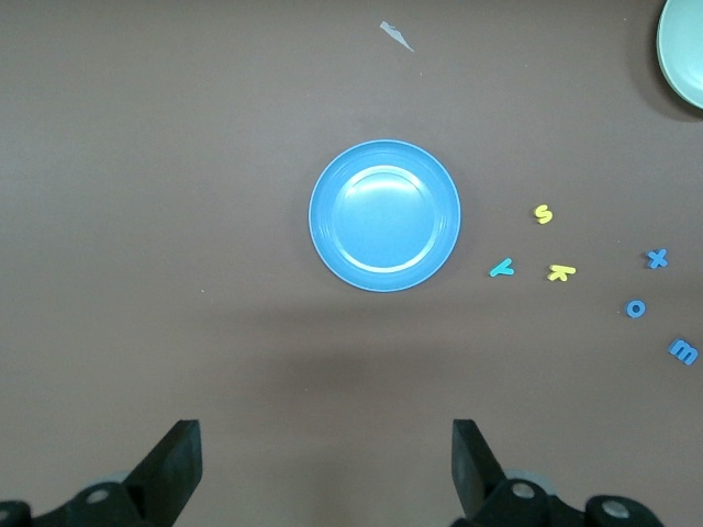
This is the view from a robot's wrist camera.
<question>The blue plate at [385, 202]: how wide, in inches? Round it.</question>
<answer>Roughly 8 in.</answer>
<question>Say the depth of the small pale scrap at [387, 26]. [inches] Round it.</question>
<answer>It's roughly 22 in from the lens.</answer>
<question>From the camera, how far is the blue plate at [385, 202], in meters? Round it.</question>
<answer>Roughly 0.57 m from the viewpoint.</answer>
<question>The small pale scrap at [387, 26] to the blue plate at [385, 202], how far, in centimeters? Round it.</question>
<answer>~23 cm</answer>
